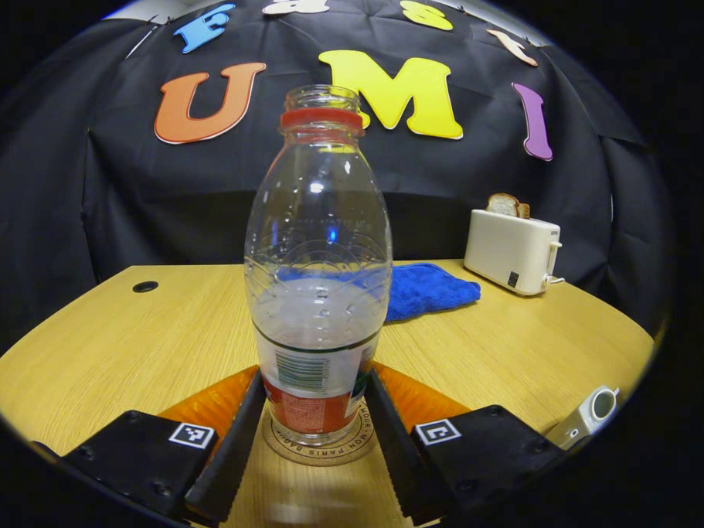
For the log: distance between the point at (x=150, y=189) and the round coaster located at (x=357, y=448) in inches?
Roughly 25.3 in

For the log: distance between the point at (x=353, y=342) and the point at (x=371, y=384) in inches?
Roughly 1.9 in

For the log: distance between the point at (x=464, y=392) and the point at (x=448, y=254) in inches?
Roughly 18.3 in

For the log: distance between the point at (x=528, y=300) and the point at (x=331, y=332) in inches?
Roughly 17.2 in

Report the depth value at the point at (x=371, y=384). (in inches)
Roughly 4.6 in

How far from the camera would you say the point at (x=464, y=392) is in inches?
Roughly 6.8 in

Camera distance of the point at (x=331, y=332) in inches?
Roughly 3.4 in

